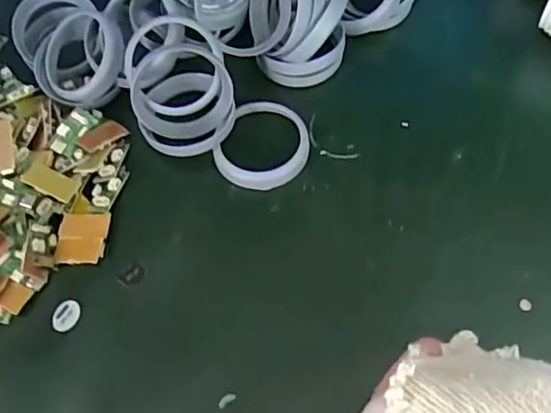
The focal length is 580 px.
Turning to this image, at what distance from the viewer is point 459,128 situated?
0.364 m

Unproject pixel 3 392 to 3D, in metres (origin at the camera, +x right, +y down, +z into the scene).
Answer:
(-0.139, 0.095, 0.299)

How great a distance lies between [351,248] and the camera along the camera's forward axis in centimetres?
33.0

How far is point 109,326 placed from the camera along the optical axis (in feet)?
1.005

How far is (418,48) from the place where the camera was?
40.1 cm

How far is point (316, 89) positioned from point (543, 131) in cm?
14.3

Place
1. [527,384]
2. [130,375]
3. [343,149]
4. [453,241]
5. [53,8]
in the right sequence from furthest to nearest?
[53,8] > [343,149] > [453,241] > [130,375] > [527,384]

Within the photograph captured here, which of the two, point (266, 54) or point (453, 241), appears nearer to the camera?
point (453, 241)

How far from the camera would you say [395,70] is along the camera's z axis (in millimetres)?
392

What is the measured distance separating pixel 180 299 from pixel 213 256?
0.099 ft

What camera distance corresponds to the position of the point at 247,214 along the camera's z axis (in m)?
0.340

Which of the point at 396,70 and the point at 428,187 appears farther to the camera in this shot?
the point at 396,70

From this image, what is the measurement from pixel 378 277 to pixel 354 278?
1.3cm

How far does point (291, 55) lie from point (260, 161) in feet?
0.226

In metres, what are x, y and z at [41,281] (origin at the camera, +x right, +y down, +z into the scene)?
(-0.130, 0.041, 0.324)

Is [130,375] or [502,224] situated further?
[502,224]

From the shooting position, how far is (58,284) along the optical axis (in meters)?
0.322

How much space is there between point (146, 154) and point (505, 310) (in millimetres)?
223

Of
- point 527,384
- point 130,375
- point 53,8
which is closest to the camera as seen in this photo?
point 527,384

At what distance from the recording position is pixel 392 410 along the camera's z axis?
0.597 feet

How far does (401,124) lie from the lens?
369 millimetres

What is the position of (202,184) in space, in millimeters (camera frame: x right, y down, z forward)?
(-44, -13, 349)

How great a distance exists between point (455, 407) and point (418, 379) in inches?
0.59
